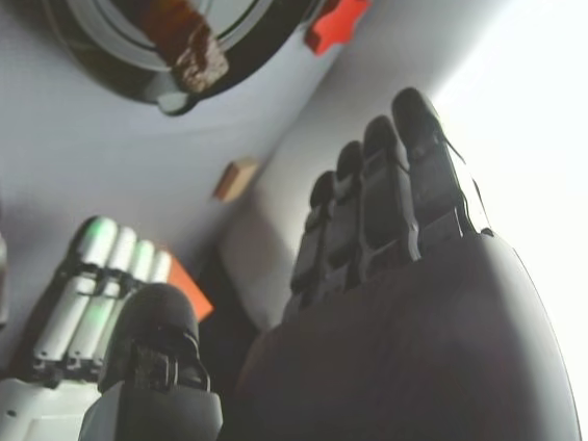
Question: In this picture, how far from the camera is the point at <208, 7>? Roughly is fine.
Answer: Maybe 211 mm.

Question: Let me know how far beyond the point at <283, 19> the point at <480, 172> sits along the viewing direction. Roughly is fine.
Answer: It's 98 mm farther away.

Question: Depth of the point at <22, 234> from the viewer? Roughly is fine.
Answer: Roughly 266 mm.

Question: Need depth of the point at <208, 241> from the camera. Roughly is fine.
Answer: It's roughly 544 mm from the lens.

